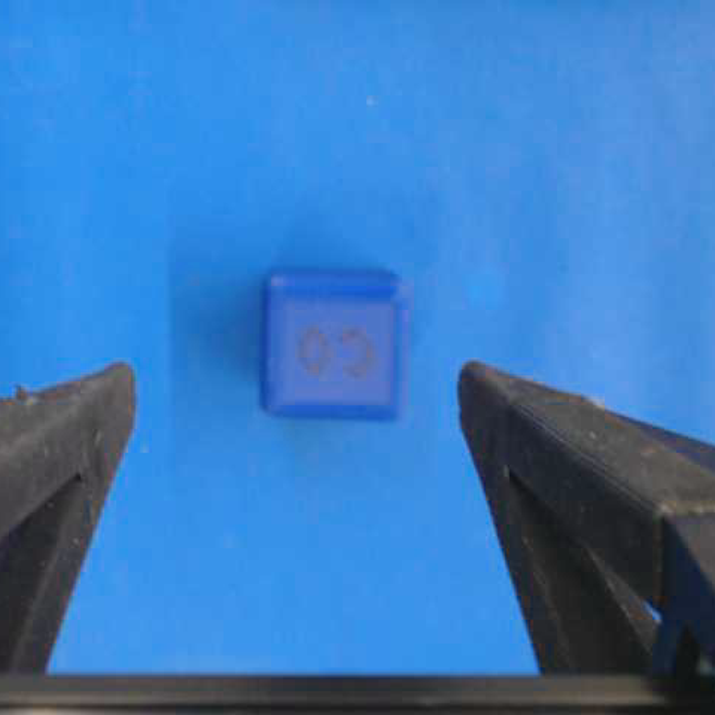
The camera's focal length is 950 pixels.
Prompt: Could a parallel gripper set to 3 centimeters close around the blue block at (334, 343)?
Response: no

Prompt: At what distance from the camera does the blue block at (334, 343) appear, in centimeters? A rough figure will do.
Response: Looks like 27 centimeters.

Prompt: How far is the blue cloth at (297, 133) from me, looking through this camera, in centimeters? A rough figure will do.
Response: Estimated at 30 centimeters.

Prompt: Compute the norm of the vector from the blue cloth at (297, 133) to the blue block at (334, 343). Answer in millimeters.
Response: 76 millimeters

